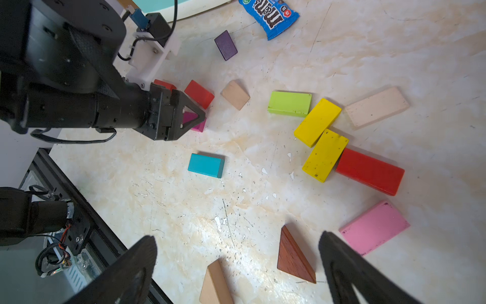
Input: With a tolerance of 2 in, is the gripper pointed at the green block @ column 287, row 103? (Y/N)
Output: N
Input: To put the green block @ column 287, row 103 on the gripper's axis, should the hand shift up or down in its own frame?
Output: up
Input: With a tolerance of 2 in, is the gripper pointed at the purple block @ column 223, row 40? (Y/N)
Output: N
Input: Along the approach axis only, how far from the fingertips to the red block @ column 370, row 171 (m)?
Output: 0.105 m
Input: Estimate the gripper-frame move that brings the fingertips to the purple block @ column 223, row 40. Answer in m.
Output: 0.029 m left, 0.111 m up, 0.313 m forward
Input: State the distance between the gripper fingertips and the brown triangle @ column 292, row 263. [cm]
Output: 13.7 cm
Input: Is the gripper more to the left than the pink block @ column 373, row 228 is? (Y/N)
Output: Y
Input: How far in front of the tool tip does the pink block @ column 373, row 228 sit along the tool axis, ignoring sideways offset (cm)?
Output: 6.7 cm
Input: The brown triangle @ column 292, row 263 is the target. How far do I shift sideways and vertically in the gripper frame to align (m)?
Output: 0.062 m right, 0.109 m down
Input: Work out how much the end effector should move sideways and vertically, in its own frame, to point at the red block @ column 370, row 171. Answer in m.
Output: 0.155 m right, 0.026 m down
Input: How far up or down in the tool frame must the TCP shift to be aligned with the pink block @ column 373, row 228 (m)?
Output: 0.070 m down
